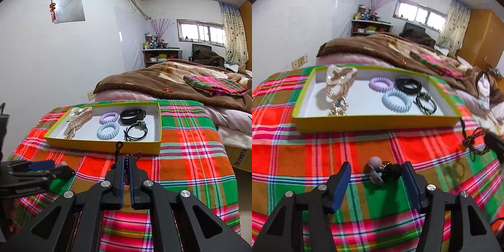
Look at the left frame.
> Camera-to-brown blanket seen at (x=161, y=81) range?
It's 611 millimetres away.
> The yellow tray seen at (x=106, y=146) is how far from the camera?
Depth: 217 millimetres.
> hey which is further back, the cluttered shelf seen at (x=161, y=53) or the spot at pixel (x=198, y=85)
It's the cluttered shelf seen at (x=161, y=53).
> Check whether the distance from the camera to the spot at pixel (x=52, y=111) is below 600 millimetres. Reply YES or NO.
YES
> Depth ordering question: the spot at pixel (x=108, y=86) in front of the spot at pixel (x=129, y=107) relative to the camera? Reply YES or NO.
NO
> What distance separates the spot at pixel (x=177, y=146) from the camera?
Roughly 214 millimetres from the viewpoint.
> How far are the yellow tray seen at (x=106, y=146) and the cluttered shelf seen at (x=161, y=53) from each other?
The distance is about 2426 millimetres.
